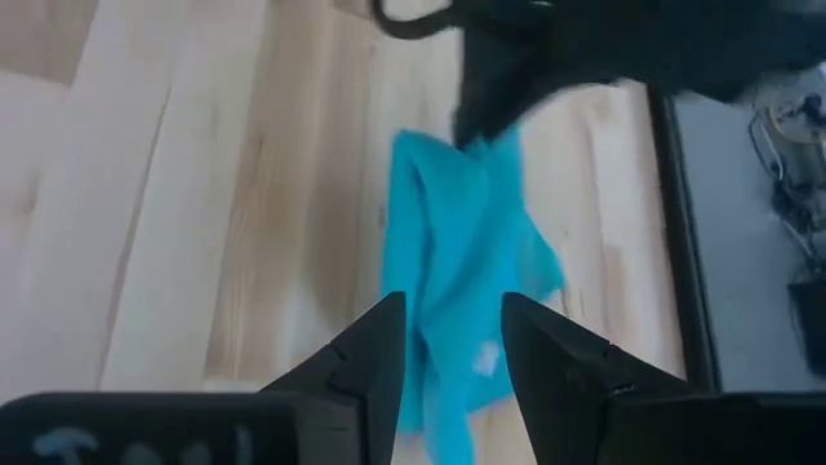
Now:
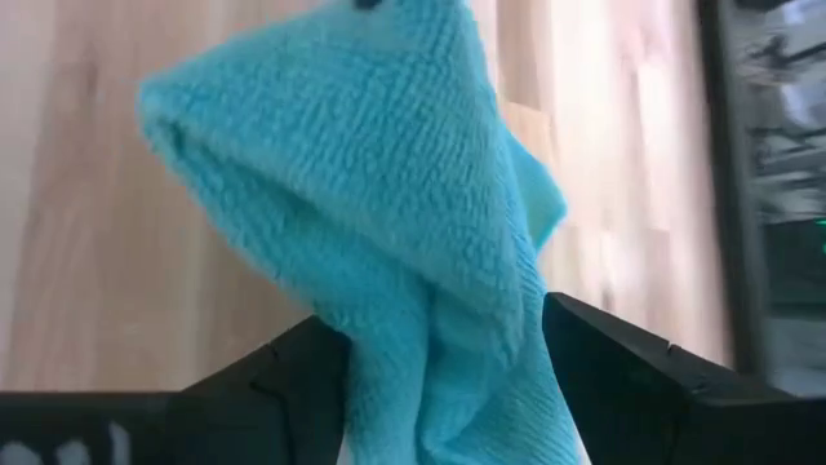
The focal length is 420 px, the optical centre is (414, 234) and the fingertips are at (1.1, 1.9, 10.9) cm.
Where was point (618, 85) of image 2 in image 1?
[575, 142]
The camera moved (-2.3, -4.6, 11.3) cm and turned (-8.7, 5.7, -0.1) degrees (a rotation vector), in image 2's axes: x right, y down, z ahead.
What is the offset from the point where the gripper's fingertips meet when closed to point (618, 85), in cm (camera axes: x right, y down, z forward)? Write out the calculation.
In image 1: (575, 142)
Lens distortion: small
Without the rotation = (575, 142) rotated by (8.7, -5.7, 0.1) degrees = (535, 77)
Shift in x = 535 - 618 = -83 px
Pixels from centre = 535 - 414 = 121 px
Depth = (focal length · move right - pixels from centre · move ahead) / shift = (420 · (-2.3) - 121 · 11.3) / (-83) = (-966 - 1367.3) / (-83) = -2333.3 / (-83) = 28.1 cm
Right of the camera = (x - centre x) · depth / focal length = (618 - 414) · 28.1 / 420 = 13.6 cm
Down from the camera = (y - centre y) · depth / focal length = (85 - 234) · 28.1 / 420 = -10.0 cm
From the fingertips = (right, down, depth) - fingertips = (13.6, -10.0, 28.1) - (1.1, 1.9, 10.9) = (12.5, -11.9, 17.2) cm
Between the fingers? no
